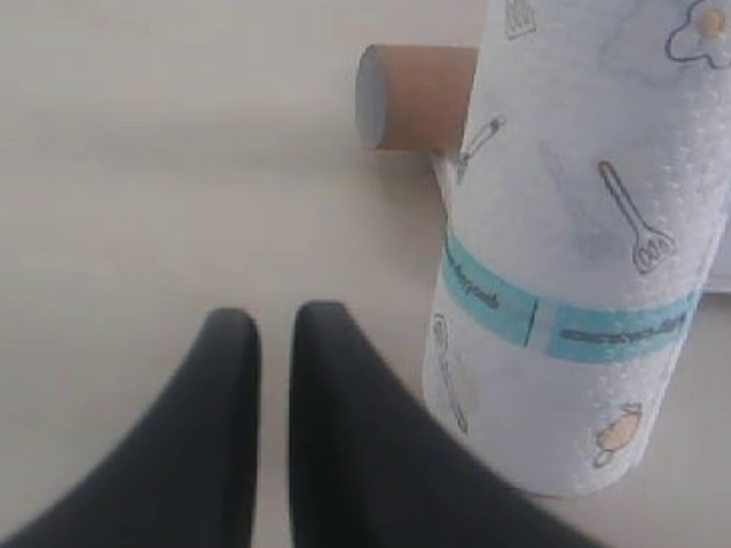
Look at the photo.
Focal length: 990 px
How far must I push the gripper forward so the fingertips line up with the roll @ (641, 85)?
137 mm.
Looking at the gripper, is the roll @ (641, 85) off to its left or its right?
Right.
